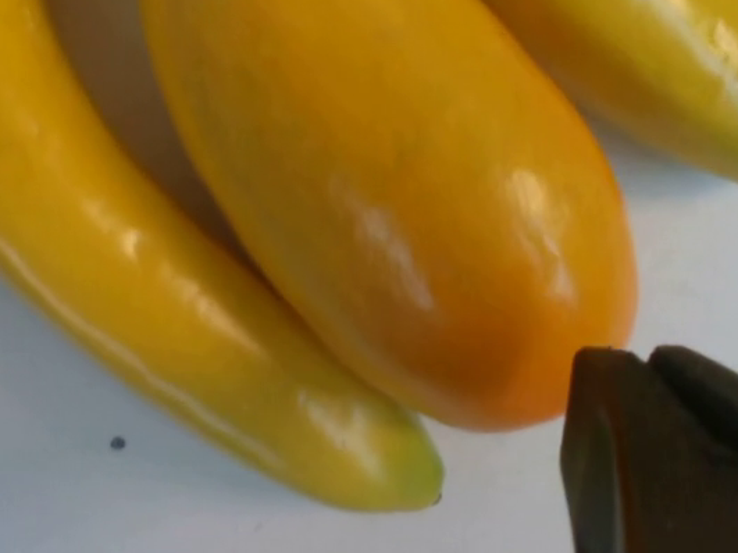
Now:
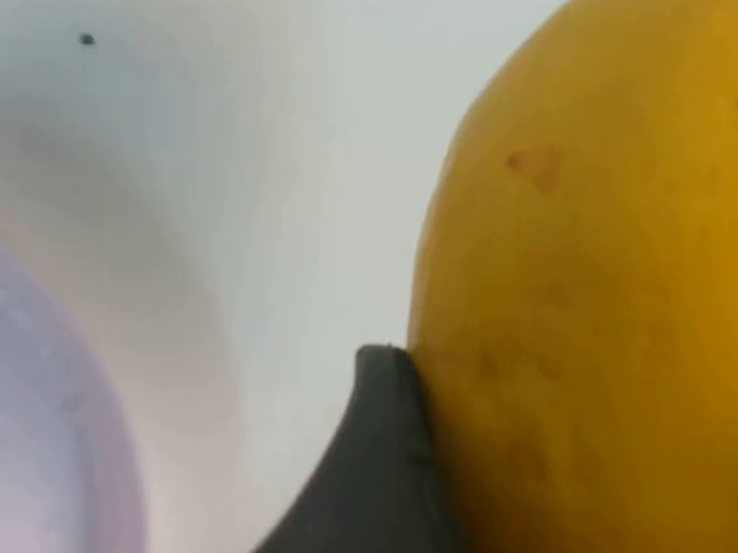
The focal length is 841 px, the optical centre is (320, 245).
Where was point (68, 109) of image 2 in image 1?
out of view
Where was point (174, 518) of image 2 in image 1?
out of view
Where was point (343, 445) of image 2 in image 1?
on the gripper
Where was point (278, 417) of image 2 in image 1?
out of view
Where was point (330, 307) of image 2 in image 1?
out of view
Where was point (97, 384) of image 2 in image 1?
out of view
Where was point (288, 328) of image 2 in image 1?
out of view
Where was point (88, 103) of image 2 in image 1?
out of view
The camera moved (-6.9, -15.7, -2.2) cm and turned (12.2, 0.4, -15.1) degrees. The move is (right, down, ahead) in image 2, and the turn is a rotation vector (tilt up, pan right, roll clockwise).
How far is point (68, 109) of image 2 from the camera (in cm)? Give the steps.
In image 1: out of view, so can't triangulate
Depth by eye ≈ 20.8 cm
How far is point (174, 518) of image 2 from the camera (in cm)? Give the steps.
In image 1: out of view, so can't triangulate
Depth by eye ≈ 21.5 cm
